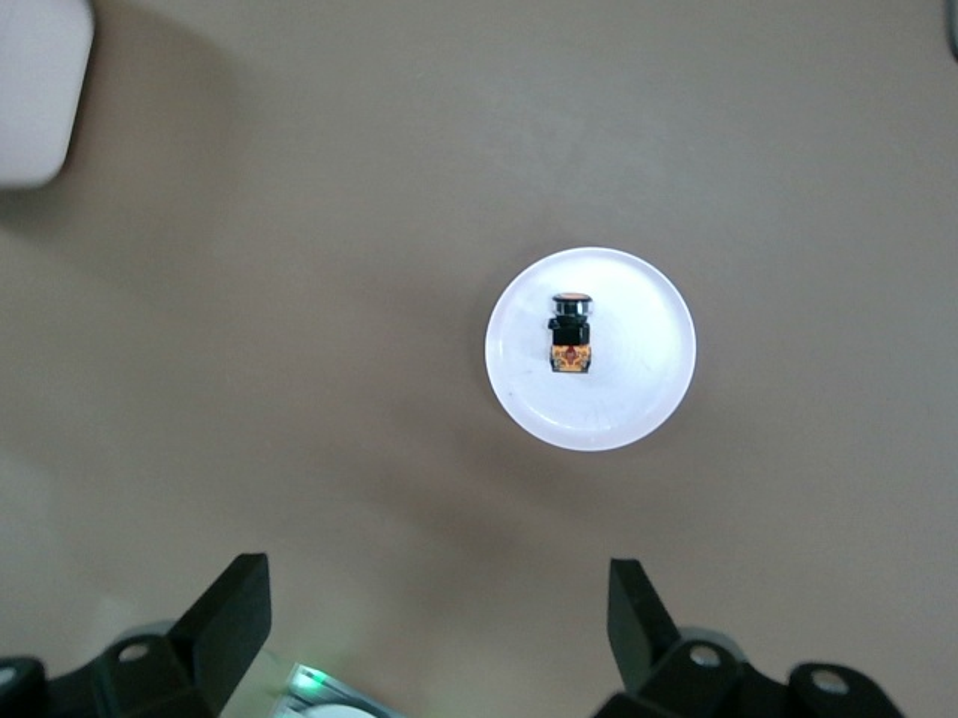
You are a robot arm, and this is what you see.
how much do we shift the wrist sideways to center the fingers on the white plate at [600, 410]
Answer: Right by 124 millimetres
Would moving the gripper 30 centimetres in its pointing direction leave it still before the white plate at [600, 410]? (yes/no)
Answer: Yes
